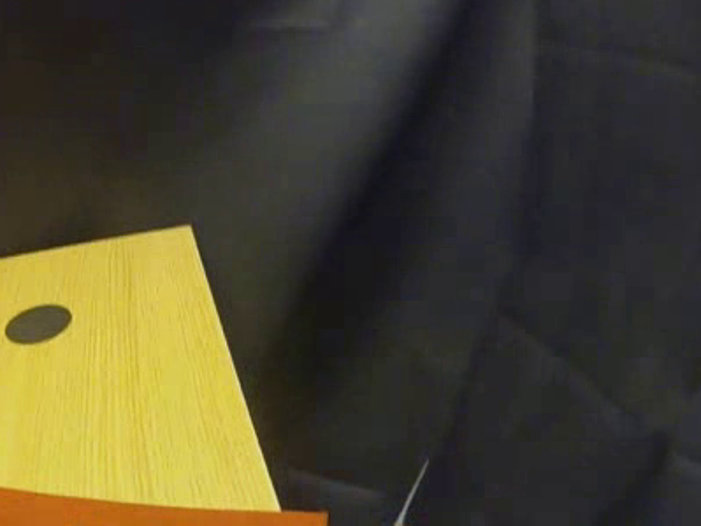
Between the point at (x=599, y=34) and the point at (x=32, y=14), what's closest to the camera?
The point at (x=32, y=14) is closest.
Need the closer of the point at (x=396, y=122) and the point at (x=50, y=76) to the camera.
The point at (x=50, y=76) is closer to the camera.
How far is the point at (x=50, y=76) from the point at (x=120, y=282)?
Just about 0.226 m.
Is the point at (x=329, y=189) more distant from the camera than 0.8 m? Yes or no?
no
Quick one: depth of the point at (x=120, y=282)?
0.437 m from the camera.
